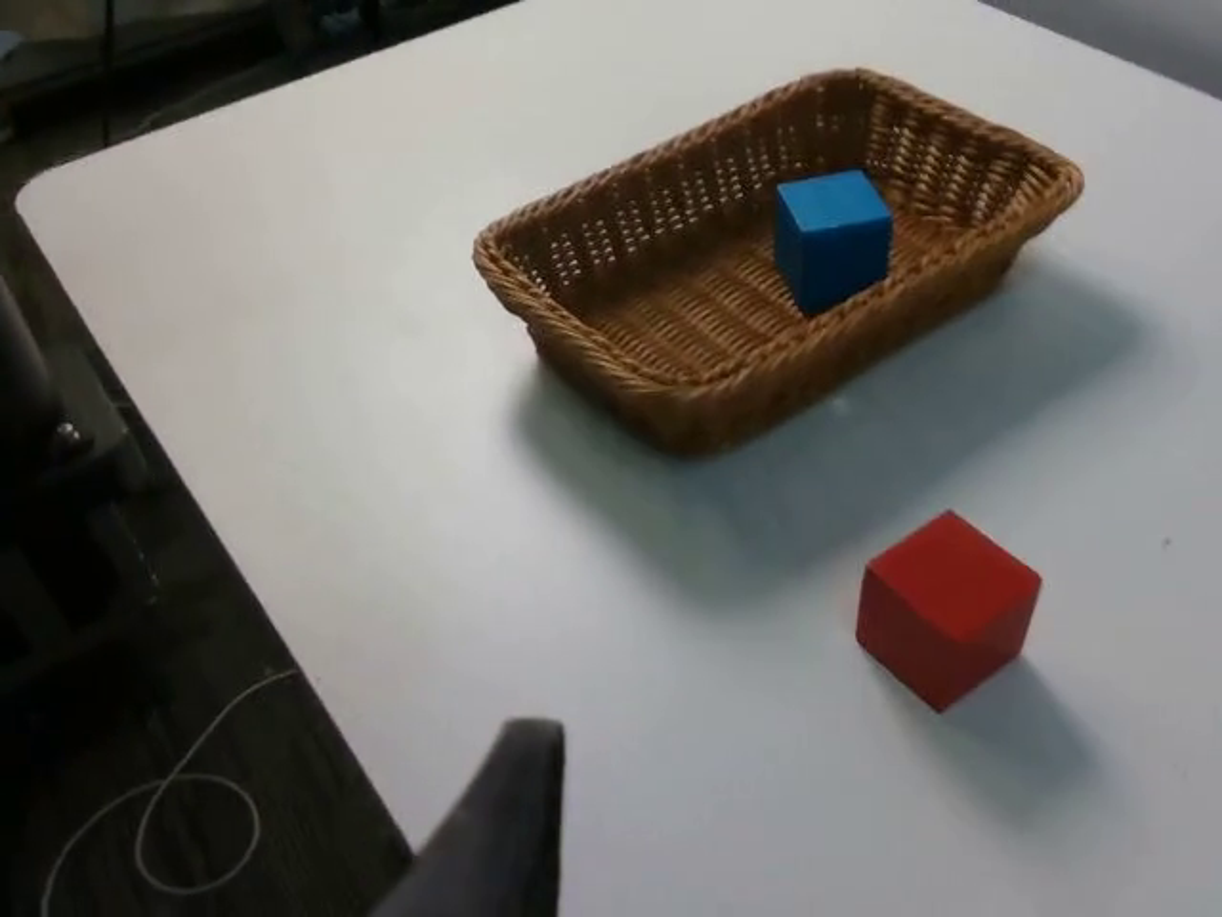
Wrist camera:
Q1. I want the one farther from the camera, the red cube seen at (948, 597) or the basket.
A1. basket

Q2. What is the longest dimension of the basket, in inches?
A2. 11

Q3. Tell me if the red cube seen at (948, 597) would slide into a 5.6 in opening without touching the sides. (yes/no)
A3. Yes.

